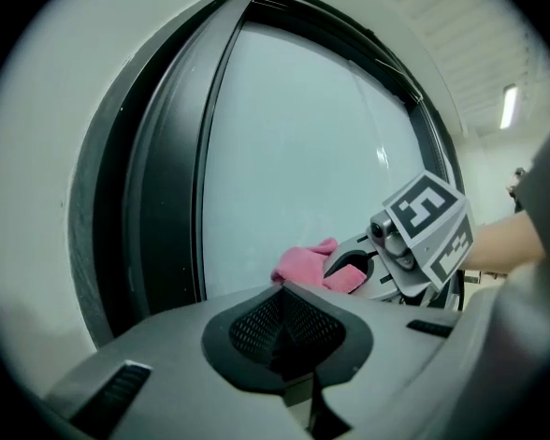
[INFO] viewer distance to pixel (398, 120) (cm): 37
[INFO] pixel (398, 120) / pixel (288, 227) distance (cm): 65
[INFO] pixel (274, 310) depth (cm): 9
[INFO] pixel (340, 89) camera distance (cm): 26
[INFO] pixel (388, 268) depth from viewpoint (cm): 12
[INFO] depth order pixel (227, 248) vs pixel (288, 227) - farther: pixel (288, 227)
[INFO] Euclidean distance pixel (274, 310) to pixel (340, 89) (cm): 47
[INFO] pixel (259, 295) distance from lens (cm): 9
